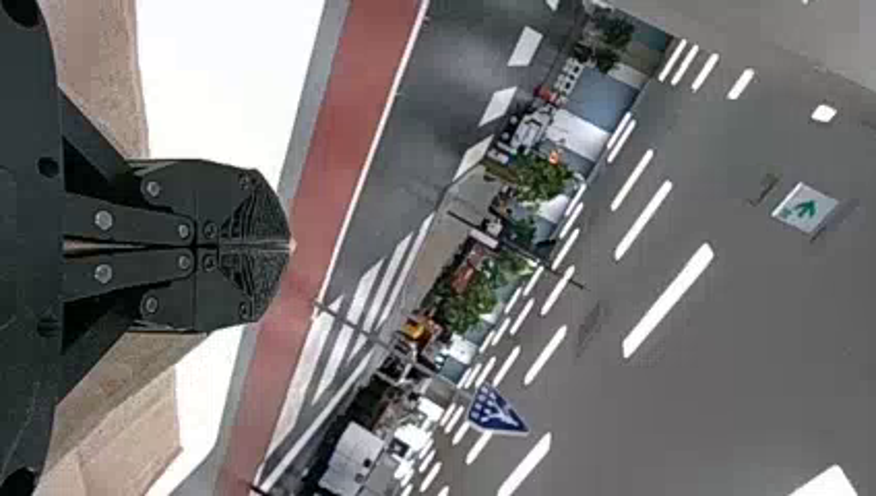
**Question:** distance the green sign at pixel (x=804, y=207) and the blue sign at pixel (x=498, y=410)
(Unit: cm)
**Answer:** It's about 240.3 cm.

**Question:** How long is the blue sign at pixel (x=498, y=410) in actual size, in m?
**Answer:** Probably 0.472 m.

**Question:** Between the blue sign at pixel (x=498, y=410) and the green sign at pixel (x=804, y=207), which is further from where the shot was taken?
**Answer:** It's the blue sign.

